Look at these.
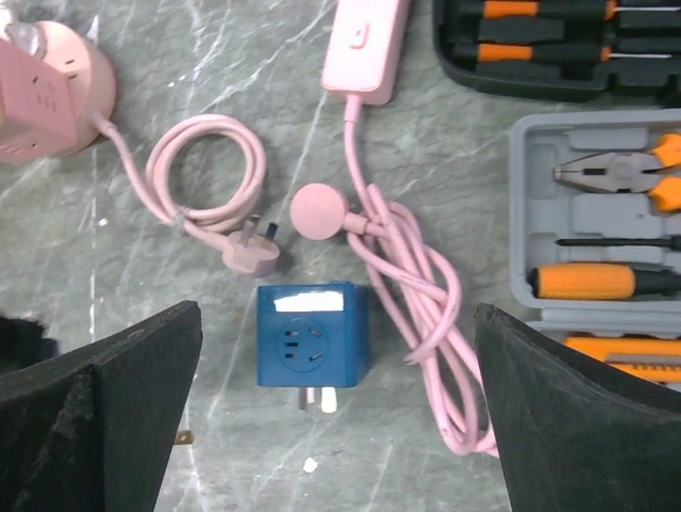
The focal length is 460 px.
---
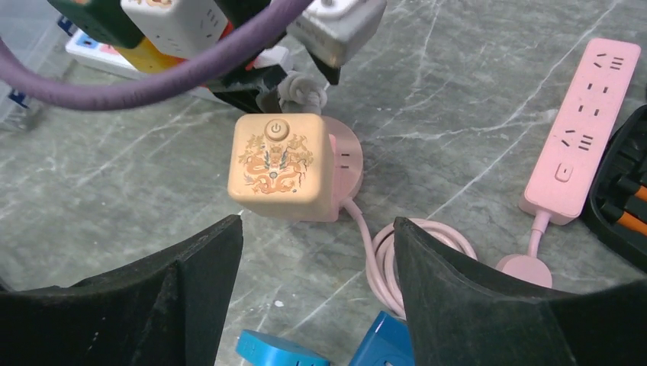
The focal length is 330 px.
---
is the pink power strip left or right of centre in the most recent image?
Right
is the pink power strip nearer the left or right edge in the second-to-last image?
Left
